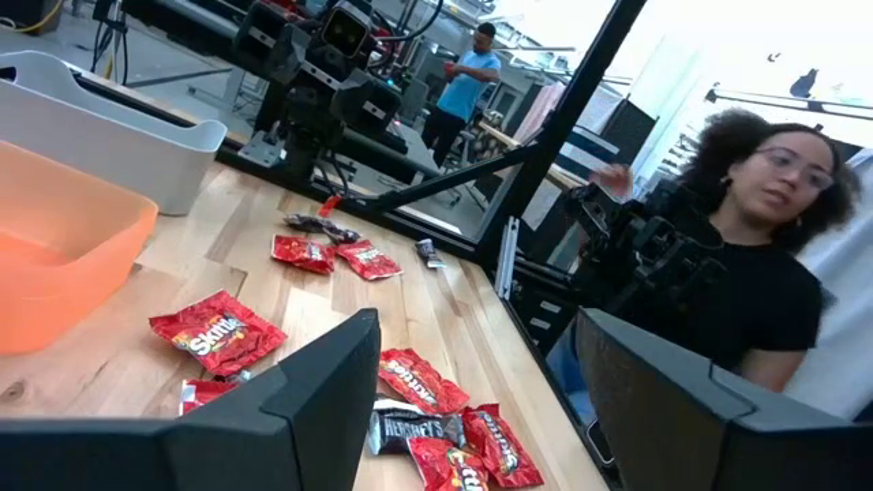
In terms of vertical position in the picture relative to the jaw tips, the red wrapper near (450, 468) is further down.
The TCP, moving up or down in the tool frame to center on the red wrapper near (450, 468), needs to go 19.6 centimetres down.
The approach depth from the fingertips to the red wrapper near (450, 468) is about 14.3 centimetres.
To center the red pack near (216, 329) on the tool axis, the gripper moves 17.8 centimetres to the left and 11.2 centimetres down.
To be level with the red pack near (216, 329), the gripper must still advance 19.0 centimetres.
